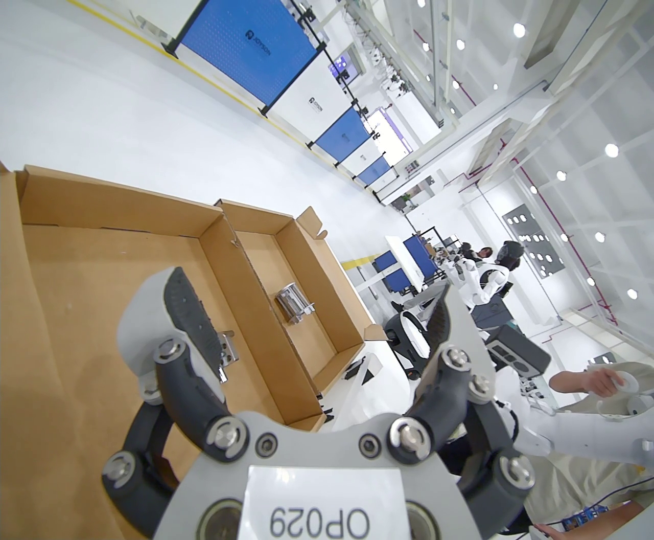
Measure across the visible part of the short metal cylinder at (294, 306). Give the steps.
Real size ≈ 6.0 cm
Edge pixels: (281, 289), (302, 316)
Size in pixels = √((302 - 281)² + (316 - 289)²) = 34 px
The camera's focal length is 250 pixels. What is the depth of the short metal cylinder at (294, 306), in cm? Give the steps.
Distance = focal length × real size / size in pixels = 250 × 6.0 / 34 = 44.1 cm
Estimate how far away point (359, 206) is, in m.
4.898
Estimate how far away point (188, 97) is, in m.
1.919
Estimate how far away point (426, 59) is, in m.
5.259
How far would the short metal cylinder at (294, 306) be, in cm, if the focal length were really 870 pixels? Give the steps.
Distance = focal length × real size / size in pixels = 870 × 6.0 / 34 = 153.5 cm
